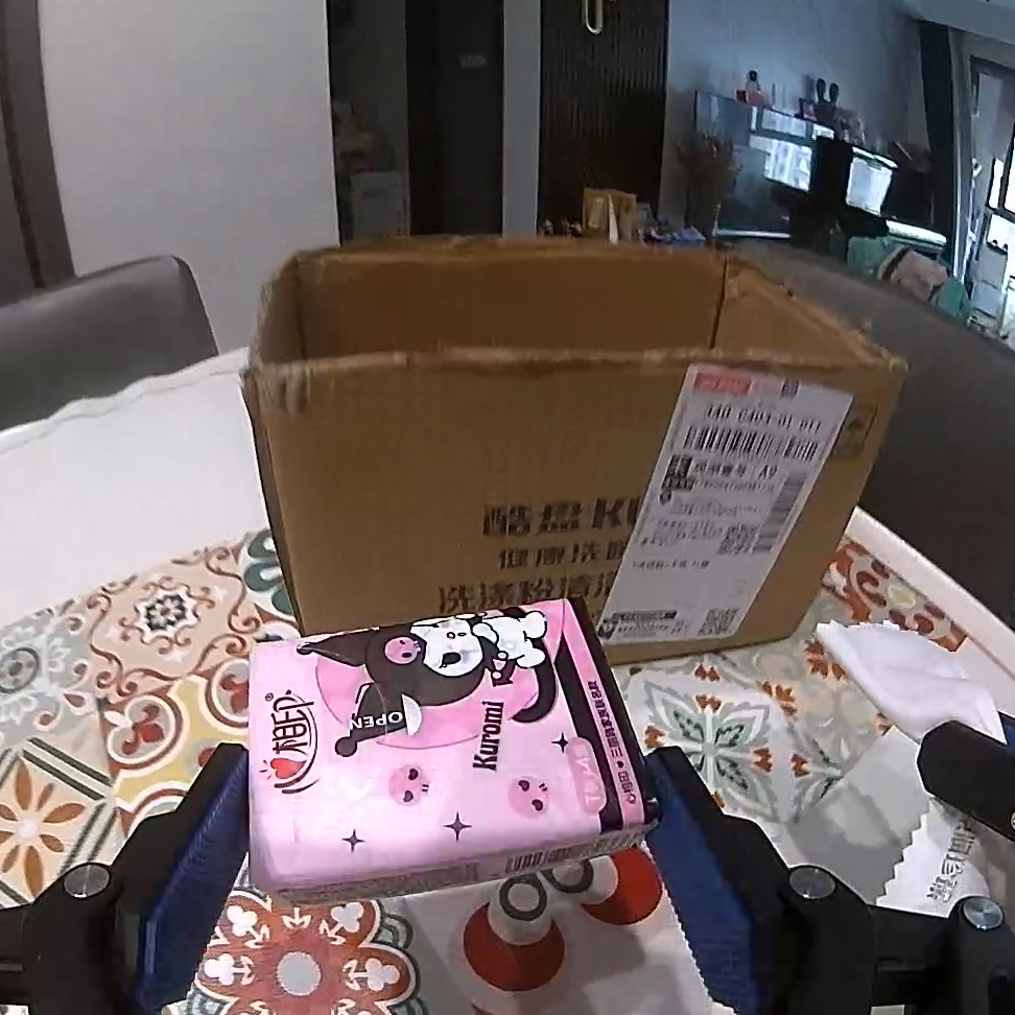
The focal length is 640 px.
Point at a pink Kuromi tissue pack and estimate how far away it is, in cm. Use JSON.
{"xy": [464, 748], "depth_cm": 11.2}
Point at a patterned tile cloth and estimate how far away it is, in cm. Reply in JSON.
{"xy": [17, 753], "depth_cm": 24.3}
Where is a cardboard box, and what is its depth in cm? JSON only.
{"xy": [464, 408], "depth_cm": 17.9}
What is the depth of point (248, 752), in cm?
11.3
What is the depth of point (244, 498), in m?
0.385
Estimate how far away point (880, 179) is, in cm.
264.4
